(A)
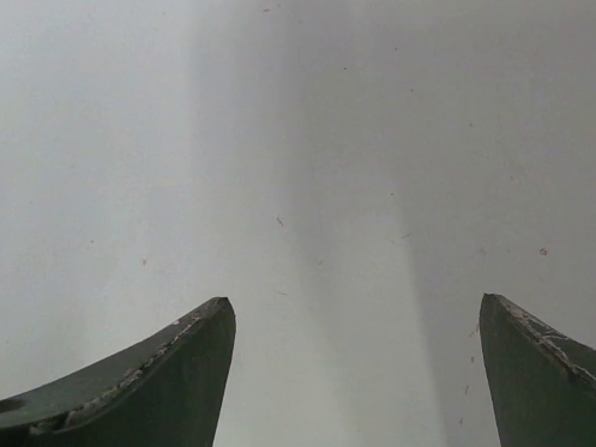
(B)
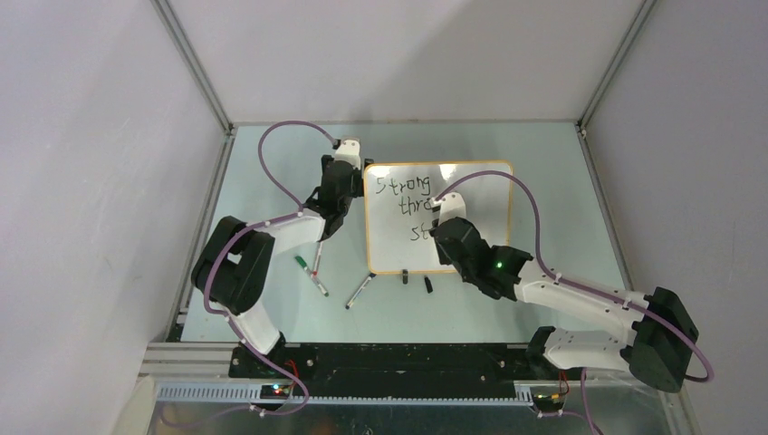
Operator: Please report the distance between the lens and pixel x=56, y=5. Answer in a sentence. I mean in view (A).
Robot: Pixel x=56, y=5 is at a depth of 38.1 cm.
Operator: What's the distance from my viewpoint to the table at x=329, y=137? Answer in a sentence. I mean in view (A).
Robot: The distance from the camera to the table at x=329, y=137 is 31.2 cm.
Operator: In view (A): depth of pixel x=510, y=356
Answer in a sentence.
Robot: The camera depth at pixel x=510, y=356 is 11.4 cm.
